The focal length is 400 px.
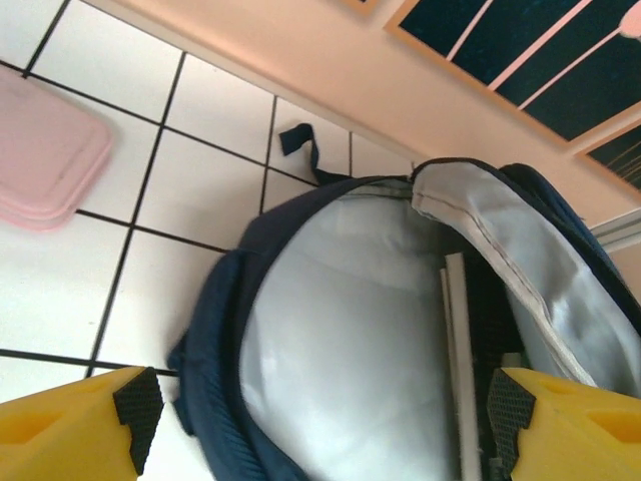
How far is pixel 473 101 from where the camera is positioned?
0.478 m

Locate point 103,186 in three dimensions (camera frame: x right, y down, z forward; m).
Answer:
(-0.160, -0.042, 0.294)

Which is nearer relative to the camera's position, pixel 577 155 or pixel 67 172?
pixel 67 172

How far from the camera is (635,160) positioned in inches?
22.32

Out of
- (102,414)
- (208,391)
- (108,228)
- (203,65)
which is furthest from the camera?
(203,65)

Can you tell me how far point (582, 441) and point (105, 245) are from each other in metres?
0.291

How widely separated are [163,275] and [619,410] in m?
0.279

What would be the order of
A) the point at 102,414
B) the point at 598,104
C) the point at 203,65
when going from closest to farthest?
the point at 102,414
the point at 203,65
the point at 598,104

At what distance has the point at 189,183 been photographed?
1.091 feet

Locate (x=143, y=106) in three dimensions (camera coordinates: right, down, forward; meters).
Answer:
(-0.150, -0.117, 0.338)

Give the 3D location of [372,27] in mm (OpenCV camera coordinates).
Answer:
(54, -219, 400)

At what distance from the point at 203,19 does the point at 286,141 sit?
145 mm

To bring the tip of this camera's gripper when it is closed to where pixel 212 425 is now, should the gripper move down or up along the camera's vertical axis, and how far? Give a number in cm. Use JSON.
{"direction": "down", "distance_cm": 7.2}

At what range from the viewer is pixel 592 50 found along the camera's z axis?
0.418 m

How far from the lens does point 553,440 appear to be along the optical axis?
0.070m

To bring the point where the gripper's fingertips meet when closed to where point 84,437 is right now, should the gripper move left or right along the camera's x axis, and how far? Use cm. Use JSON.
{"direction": "left", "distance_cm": 4.1}

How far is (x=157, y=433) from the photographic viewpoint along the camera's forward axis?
0.251 meters

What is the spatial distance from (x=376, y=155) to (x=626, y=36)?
0.918ft

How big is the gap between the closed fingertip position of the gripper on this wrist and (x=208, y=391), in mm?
162

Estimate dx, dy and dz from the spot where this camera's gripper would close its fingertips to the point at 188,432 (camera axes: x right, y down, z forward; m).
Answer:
(-0.086, 0.090, 0.163)

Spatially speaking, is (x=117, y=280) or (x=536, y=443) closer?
(x=536, y=443)

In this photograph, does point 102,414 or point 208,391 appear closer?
point 102,414

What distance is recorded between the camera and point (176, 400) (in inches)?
10.32

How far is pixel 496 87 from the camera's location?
46.4cm

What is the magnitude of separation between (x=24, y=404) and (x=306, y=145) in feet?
1.248

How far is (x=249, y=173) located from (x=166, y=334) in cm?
16.4

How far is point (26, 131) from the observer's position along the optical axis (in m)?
0.251
